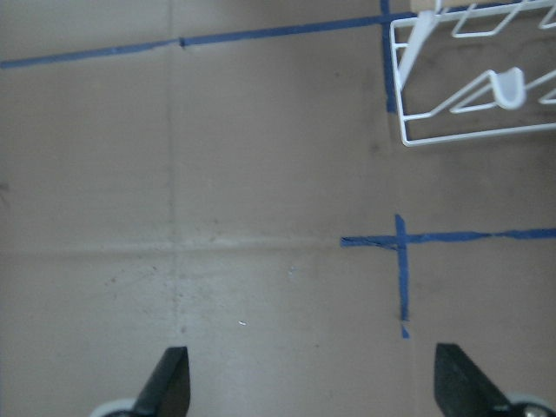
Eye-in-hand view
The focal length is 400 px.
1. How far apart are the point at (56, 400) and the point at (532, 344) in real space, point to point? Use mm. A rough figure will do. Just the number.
532
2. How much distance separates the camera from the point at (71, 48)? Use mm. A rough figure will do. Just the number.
498
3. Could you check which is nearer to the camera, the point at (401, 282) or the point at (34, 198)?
point at (401, 282)
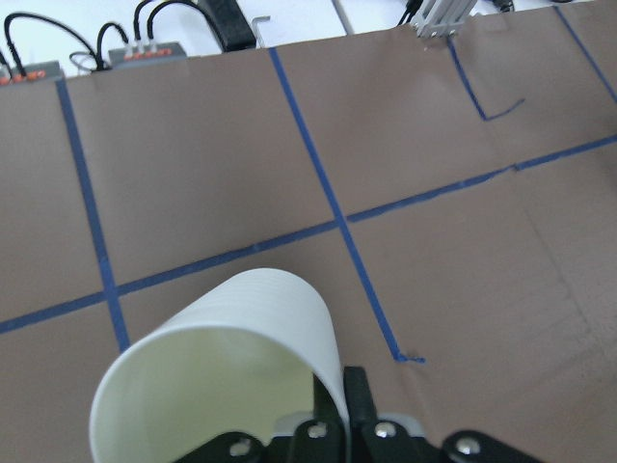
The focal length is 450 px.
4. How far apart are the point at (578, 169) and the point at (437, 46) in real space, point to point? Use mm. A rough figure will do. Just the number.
254
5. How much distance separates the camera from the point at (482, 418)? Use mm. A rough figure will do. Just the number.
447
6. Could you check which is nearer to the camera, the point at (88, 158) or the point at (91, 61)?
point at (88, 158)
